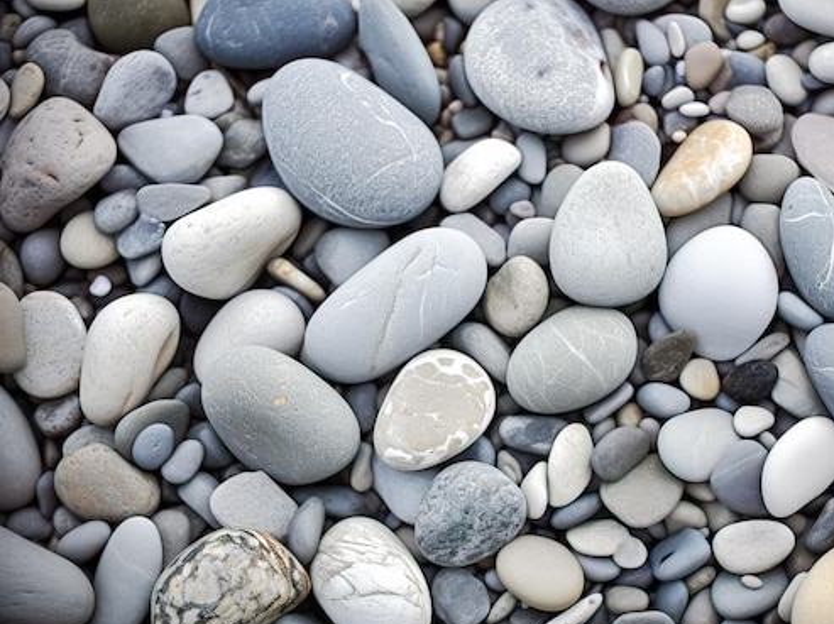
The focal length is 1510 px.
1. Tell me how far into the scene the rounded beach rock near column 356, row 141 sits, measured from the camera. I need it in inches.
~20.2 inches
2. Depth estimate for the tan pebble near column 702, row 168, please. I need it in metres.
~0.518 metres
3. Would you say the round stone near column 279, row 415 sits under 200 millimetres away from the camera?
no
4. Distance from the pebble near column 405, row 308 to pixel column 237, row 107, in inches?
~4.1 inches
